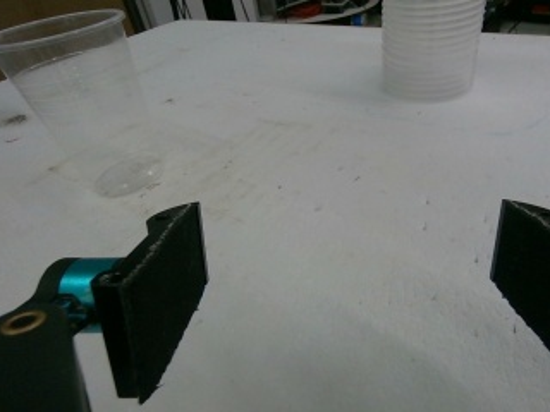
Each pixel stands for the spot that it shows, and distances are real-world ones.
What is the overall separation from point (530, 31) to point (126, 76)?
8.450 feet

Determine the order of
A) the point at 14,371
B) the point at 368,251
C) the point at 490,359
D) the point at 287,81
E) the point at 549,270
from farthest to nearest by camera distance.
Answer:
the point at 287,81, the point at 368,251, the point at 490,359, the point at 549,270, the point at 14,371

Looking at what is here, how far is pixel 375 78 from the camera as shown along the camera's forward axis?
1.022ft

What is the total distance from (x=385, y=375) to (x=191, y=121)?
24.7cm

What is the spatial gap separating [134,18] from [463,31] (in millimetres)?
2123

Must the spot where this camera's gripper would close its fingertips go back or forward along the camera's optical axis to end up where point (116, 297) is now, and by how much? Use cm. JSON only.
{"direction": "back", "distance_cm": 4.4}

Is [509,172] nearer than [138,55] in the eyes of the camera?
Yes

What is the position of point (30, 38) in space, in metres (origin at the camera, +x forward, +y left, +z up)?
(0.213, 0.132, 0.091)

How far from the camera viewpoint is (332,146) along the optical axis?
0.237 m

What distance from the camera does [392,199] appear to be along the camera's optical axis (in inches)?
7.38

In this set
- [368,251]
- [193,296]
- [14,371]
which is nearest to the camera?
[14,371]

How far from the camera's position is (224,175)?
234 millimetres

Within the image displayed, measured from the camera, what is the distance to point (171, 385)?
0.134 meters

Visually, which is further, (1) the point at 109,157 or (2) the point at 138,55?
(2) the point at 138,55

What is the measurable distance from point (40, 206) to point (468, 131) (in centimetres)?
27.2

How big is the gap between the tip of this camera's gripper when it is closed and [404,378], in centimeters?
5.4

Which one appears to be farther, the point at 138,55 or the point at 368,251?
the point at 138,55

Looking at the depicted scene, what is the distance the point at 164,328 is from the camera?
3.13 inches

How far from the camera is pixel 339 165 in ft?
0.721

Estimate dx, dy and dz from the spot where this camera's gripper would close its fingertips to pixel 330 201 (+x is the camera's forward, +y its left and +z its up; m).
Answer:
(0.084, -0.011, 0.011)

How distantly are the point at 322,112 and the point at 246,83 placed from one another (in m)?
0.107

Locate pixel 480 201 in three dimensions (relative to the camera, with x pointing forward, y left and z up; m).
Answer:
(0.174, -0.101, 0.002)

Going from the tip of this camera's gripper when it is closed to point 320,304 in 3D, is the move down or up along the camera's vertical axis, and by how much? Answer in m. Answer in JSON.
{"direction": "down", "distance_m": 0.031}

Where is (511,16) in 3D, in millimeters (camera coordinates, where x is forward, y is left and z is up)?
(2171, -1462, 1177)

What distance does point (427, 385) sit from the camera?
0.378 ft

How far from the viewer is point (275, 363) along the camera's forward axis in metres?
0.132

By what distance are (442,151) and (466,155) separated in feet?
0.044
